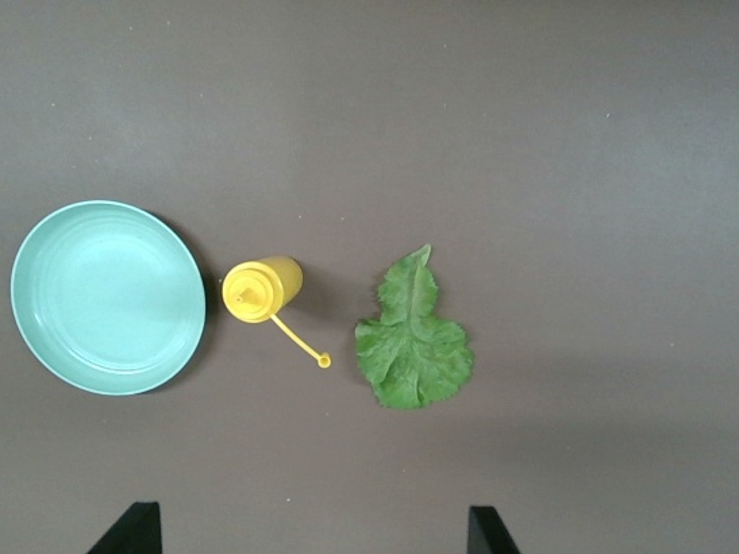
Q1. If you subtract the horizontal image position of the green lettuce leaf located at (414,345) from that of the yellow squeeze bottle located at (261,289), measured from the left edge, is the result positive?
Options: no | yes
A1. no

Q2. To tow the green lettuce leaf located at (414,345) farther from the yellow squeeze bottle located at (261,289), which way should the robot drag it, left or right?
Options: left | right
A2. right

